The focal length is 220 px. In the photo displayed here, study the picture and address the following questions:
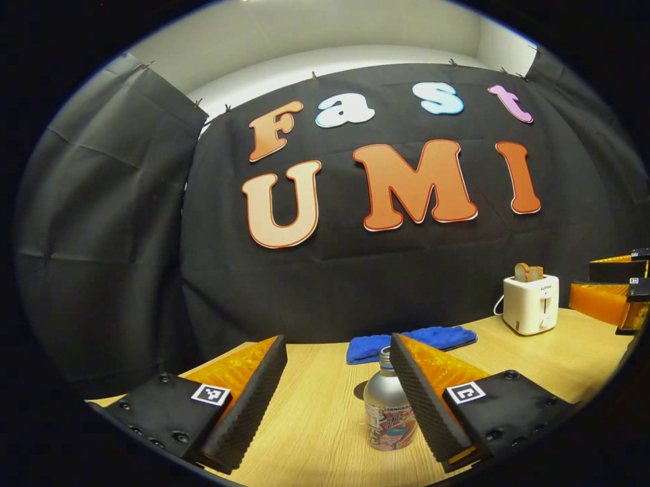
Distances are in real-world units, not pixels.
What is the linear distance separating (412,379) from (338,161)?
70.3 centimetres

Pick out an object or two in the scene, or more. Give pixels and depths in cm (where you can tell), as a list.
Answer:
- silver water bottle [386, 406]
- folded blue cloth [439, 339]: 44.7 cm
- white toaster [529, 304]
- wooden table [318, 420]

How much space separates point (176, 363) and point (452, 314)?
0.98 m

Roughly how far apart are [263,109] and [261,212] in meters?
0.67

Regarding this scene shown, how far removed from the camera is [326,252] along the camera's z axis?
0.63m

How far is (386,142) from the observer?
0.64 metres

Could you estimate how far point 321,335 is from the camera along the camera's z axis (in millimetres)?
624

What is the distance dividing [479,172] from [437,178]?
173mm

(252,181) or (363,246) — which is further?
(252,181)

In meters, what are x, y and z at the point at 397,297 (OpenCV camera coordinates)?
(0.212, 0.181, 0.589)

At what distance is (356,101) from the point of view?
28.13 inches

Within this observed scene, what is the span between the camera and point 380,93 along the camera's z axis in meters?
0.70

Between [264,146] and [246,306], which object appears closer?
[246,306]

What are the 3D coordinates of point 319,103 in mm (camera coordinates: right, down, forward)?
(-32, -709, 772)

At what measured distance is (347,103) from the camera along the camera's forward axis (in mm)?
725

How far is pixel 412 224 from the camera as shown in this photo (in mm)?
587

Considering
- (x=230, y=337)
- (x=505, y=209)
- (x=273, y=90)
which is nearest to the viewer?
(x=505, y=209)

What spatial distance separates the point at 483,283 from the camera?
0.55 metres
